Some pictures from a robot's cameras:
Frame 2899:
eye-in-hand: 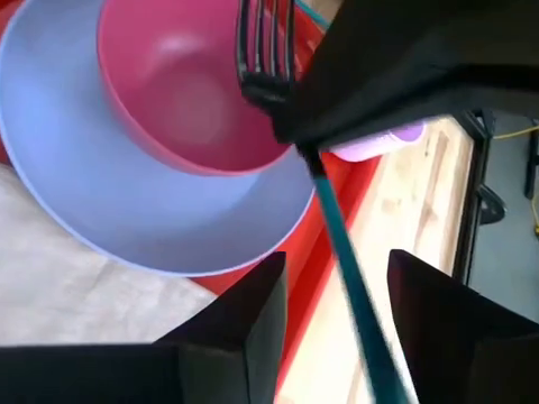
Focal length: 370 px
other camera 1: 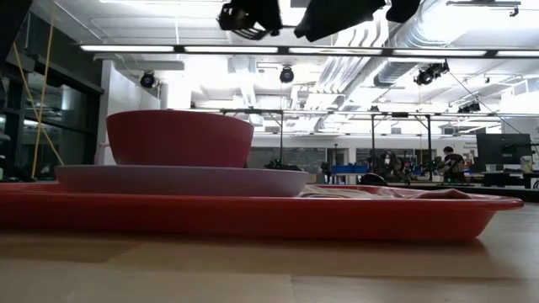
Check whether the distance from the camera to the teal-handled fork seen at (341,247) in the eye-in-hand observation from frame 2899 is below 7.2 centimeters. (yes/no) No
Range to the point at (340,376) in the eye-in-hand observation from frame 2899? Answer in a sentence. In camera coordinates, the point at (340,376) in the eye-in-hand observation from frame 2899 has a depth of 37.2 centimeters.
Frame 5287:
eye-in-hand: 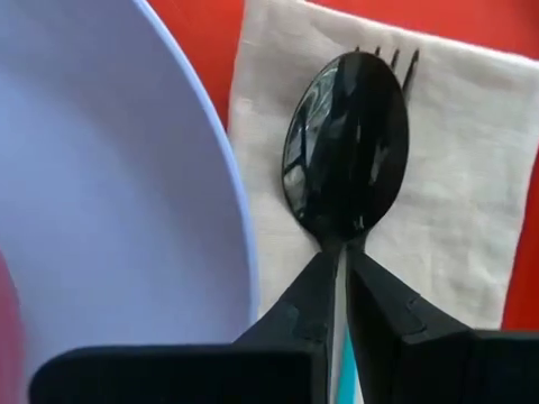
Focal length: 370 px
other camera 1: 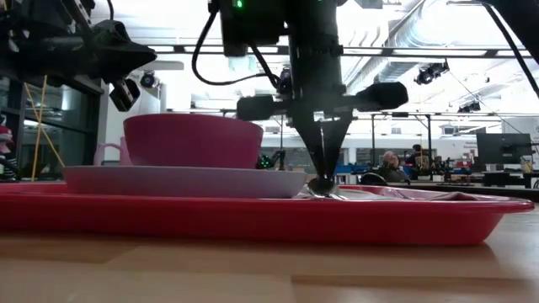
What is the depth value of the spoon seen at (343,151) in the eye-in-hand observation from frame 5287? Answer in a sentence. From the lens, the spoon seen at (343,151) in the eye-in-hand observation from frame 5287 is about 11.7 centimeters away.
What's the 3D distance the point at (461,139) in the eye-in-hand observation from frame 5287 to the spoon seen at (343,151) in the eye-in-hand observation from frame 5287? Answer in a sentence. Measured point to point, the point at (461,139) in the eye-in-hand observation from frame 5287 and the spoon seen at (343,151) in the eye-in-hand observation from frame 5287 are 5.6 centimeters apart.
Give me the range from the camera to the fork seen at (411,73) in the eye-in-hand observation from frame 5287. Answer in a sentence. The z-distance from the camera to the fork seen at (411,73) in the eye-in-hand observation from frame 5287 is 13.1 centimeters.
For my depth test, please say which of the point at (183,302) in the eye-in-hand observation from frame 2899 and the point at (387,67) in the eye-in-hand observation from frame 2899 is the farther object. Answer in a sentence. Of the point at (183,302) in the eye-in-hand observation from frame 2899 and the point at (387,67) in the eye-in-hand observation from frame 2899, the camera is farther from the point at (183,302) in the eye-in-hand observation from frame 2899.
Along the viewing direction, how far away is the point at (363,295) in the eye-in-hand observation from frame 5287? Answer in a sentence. Looking through the camera, the point at (363,295) in the eye-in-hand observation from frame 5287 is about 7.6 centimeters away.
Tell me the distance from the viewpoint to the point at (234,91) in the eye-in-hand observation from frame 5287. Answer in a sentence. The estimated depth of the point at (234,91) in the eye-in-hand observation from frame 5287 from the camera is 12.5 centimeters.
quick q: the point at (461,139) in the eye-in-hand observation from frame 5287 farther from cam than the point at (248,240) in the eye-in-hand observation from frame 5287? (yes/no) Yes
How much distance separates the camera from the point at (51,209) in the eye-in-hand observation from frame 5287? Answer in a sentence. The distance from the camera to the point at (51,209) in the eye-in-hand observation from frame 5287 is 13.4 centimeters.
